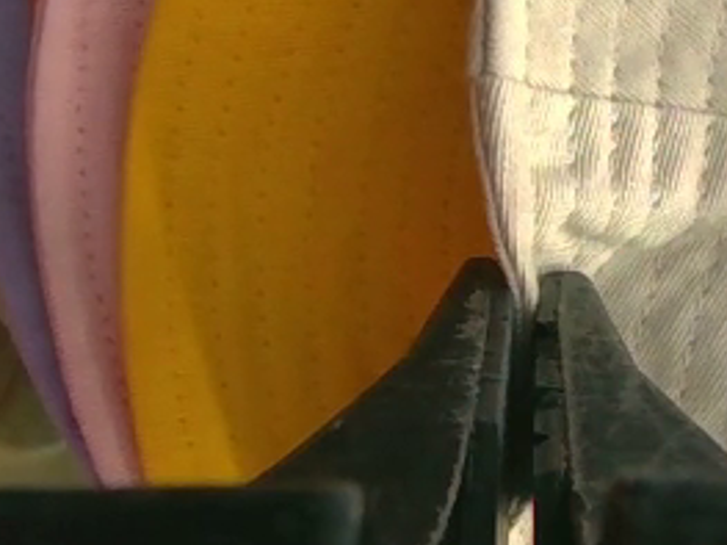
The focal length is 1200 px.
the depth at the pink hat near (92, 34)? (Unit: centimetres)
16.9 cm.

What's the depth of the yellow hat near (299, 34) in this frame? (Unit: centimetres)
15.9 cm.

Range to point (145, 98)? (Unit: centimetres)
16.4 cm.

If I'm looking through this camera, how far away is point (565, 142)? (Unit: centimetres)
15.6 cm.

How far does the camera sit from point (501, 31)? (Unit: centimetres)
14.0 cm.

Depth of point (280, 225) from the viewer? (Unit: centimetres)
16.2 cm.

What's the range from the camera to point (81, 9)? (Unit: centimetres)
16.8 cm.

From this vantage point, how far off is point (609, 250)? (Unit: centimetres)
16.4 cm.

